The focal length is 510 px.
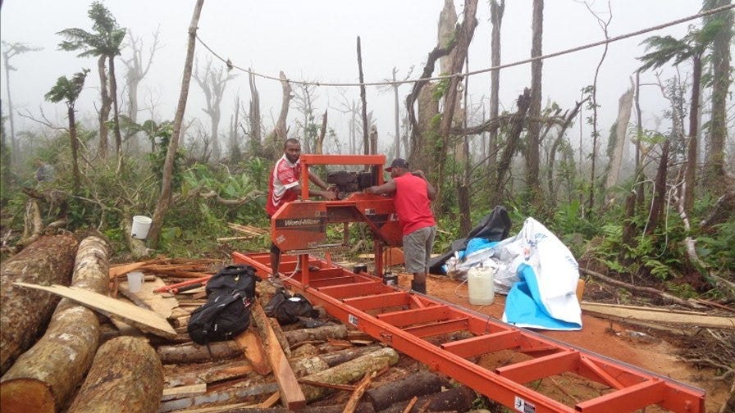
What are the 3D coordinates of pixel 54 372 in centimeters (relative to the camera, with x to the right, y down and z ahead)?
(-203, 108, 329)

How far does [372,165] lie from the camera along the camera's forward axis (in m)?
6.20

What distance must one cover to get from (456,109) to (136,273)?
12835 mm

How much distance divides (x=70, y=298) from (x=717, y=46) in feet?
60.8

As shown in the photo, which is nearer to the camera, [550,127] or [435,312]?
[435,312]

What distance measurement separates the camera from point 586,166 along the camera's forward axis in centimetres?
3081

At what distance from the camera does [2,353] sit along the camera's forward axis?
3814 millimetres

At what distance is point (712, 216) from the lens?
8164 millimetres

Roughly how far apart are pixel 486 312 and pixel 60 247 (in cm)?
557

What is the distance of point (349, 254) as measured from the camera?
10.0 meters

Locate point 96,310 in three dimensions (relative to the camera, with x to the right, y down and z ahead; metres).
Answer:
(-2.50, 0.96, 4.67)

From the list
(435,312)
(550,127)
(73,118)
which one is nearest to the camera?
(435,312)

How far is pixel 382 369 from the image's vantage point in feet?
14.5

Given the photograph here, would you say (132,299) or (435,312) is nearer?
(435,312)

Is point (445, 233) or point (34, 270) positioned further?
point (445, 233)

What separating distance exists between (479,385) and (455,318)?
5.54 feet

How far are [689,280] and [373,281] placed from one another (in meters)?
4.47

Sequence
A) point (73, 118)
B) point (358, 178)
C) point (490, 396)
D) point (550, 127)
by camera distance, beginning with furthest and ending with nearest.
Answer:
point (550, 127)
point (73, 118)
point (358, 178)
point (490, 396)

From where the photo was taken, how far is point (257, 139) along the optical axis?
20016 millimetres

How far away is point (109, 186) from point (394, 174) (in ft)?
25.3

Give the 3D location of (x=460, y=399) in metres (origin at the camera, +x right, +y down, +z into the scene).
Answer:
(0.69, 1.42, 3.74)

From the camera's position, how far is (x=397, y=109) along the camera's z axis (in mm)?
35500

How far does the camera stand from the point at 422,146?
11.6 metres
